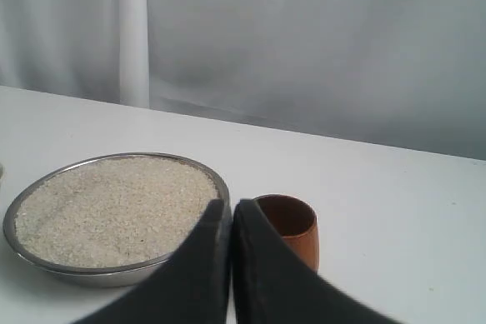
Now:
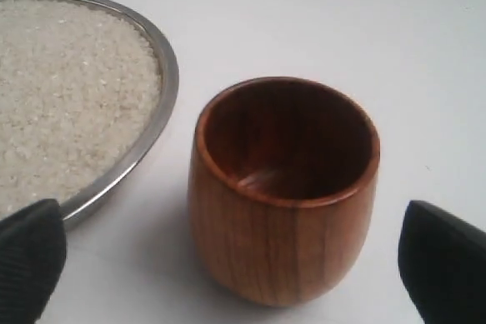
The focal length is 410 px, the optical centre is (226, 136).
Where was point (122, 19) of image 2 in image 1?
[198, 169]
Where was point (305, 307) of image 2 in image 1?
hidden
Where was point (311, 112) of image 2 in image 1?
[291, 212]
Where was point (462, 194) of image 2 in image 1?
[381, 269]
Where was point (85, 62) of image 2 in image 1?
[181, 190]
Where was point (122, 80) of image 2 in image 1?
[200, 199]
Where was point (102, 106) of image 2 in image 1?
[190, 211]
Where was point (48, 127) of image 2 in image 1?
[165, 219]
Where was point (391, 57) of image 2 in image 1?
[353, 198]
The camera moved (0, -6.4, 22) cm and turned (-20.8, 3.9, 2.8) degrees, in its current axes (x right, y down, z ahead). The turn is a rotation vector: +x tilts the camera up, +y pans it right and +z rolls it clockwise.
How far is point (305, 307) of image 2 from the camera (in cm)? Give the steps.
Match in image 1: hidden, so can't triangulate
Estimated depth ≈ 18.2 cm
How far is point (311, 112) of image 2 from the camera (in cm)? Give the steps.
Match in image 1: (291, 212)
Lens distortion: small
Without the rotation = (291, 212) rotated by (20.8, -3.9, -2.8) degrees = (262, 59)
Parallax in y = 59 - 112 = -53 px
Pixels from centre = 59 - 136 = -77 px
Depth = (focal length × move down - pixels from centre × move ahead) / parallax = (410 × (-6.4) - (-77) × 22) / (-53) = (-2624 - (-1694)) / (-53) = -930 / (-53) = 17.5 cm
